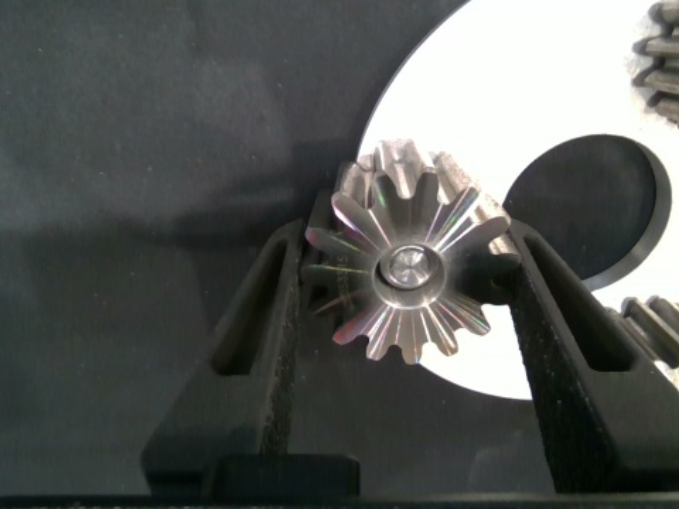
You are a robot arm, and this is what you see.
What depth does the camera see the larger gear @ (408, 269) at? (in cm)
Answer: About 10.7 centimetres
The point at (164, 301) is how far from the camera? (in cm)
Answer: About 15.2 centimetres
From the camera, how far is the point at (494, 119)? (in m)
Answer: About 0.118 metres
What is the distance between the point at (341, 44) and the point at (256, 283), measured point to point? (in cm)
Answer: About 6.4 centimetres
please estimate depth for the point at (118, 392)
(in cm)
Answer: About 17.0 centimetres
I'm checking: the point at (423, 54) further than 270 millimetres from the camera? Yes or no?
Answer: No
